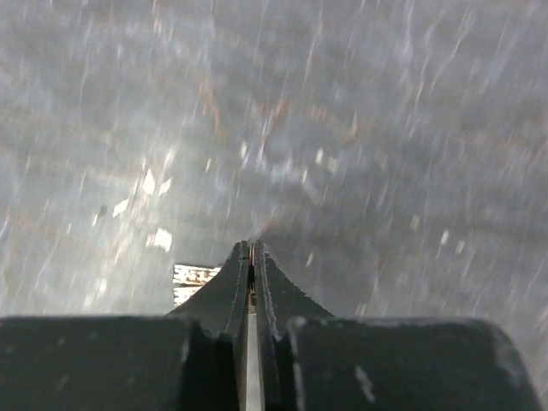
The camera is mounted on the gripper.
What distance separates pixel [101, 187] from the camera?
The estimated depth of pixel [101, 187] from the camera is 15.6 cm.
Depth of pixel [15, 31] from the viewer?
Pixel [15, 31] appears at a camera distance of 15.2 cm.
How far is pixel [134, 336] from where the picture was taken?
The distance between the camera and pixel [134, 336] comes out to 3.2 cm.
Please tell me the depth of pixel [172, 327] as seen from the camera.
The estimated depth of pixel [172, 327] from the camera is 3.3 cm.
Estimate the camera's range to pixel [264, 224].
Pixel [264, 224] is at a depth of 15.5 cm.
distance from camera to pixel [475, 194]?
From where the picture was taken, pixel [475, 194] is about 15.2 cm away.
